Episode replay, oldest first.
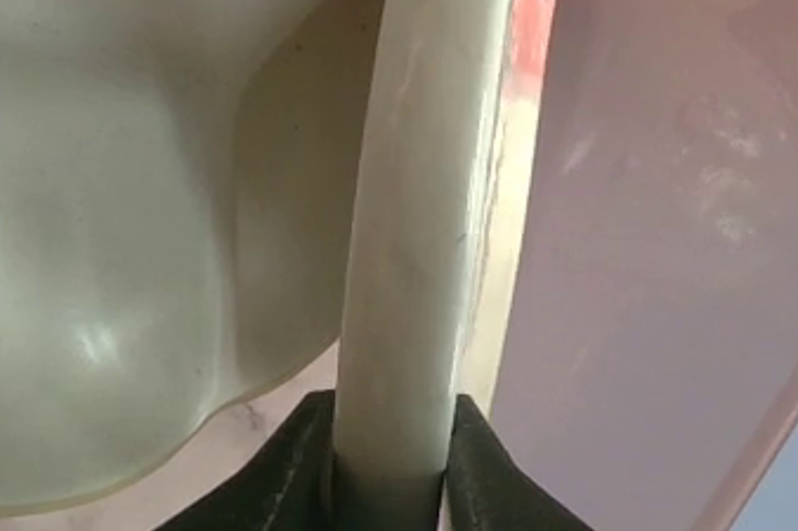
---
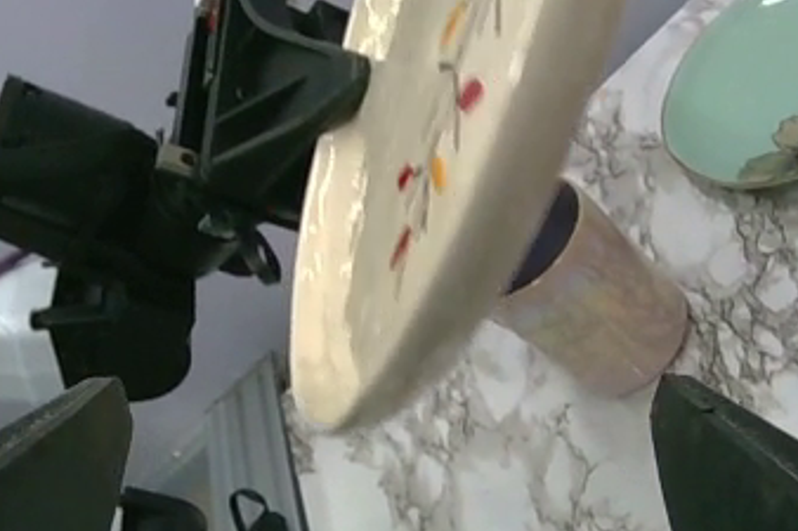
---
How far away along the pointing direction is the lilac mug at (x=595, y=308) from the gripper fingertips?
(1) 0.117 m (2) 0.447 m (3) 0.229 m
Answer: (3) 0.229 m
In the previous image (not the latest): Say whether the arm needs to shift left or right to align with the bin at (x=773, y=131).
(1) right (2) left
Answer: (1) right
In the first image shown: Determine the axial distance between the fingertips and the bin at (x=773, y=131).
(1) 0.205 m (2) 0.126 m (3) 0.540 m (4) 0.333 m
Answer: (2) 0.126 m
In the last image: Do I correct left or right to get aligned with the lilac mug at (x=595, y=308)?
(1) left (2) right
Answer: (2) right
